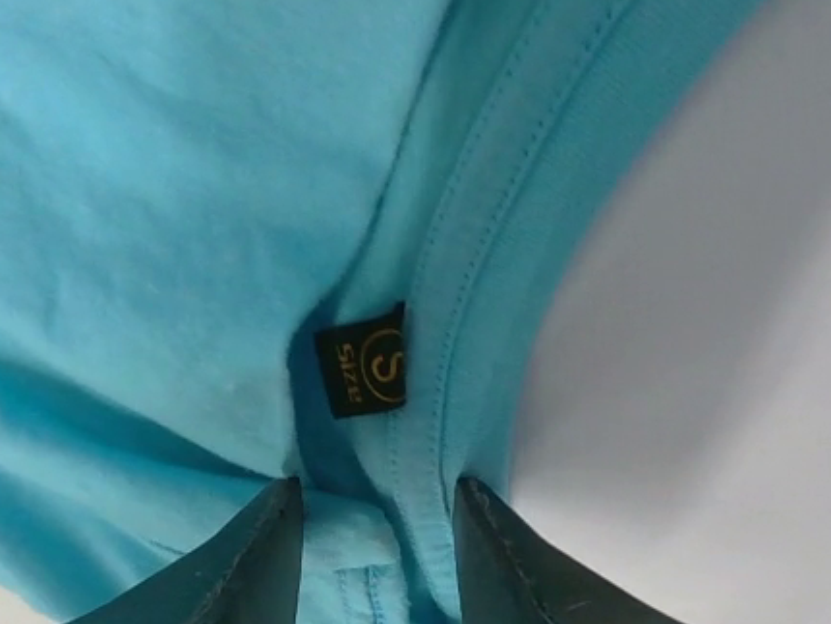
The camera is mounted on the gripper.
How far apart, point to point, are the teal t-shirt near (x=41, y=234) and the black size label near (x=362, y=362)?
6cm
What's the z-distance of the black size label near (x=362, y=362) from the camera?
13cm
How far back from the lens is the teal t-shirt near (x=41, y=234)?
12cm
